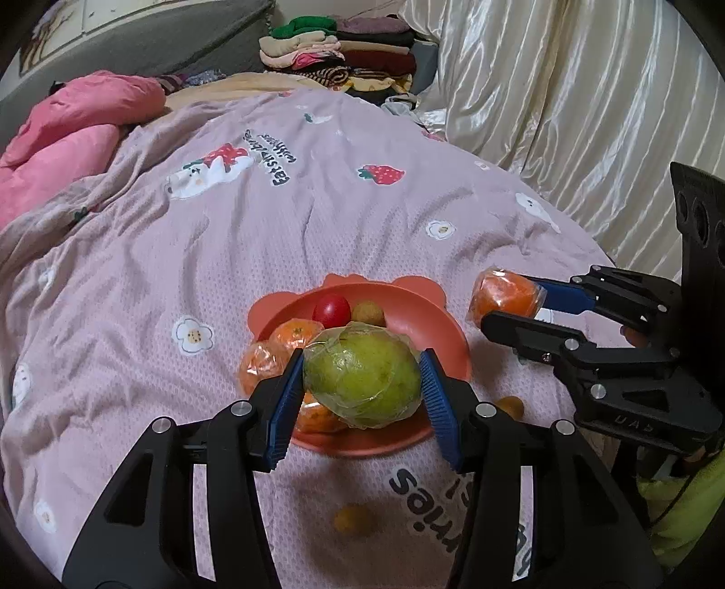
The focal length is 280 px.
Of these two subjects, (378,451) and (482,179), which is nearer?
(378,451)

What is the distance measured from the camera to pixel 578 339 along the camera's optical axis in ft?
0.32

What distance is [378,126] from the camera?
20.69 inches

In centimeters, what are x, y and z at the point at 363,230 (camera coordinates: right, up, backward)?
(0.2, 6.0, -27.9)

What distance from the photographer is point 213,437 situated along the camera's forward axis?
0.06 meters

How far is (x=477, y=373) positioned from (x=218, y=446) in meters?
0.19

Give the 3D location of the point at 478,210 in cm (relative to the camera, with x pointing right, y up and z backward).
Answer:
(14.8, 10.0, -32.3)

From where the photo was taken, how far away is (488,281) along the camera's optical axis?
0.445ft

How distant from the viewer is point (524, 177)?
4.118ft

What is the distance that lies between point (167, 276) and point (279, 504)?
0.20 metres

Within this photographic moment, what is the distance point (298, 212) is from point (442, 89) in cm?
151.6

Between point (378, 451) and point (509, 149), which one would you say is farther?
point (509, 149)

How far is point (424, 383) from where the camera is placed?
103 millimetres

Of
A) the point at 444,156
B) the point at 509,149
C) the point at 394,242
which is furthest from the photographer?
the point at 509,149

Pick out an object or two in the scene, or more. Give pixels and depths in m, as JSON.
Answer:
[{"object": "plastic-wrapped green fruit", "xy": [361, 378], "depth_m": 0.093}, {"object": "orange bowl", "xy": [416, 317], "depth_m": 0.221}, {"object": "small yellow-brown fruit", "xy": [367, 313], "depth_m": 0.211}, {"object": "red tomato", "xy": [331, 309], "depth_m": 0.207}, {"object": "pink bedspread", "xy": [272, 226], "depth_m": 0.270}]

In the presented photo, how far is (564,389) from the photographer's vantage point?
7.53 inches

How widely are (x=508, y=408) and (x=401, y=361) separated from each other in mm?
132

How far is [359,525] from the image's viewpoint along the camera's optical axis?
0.394ft
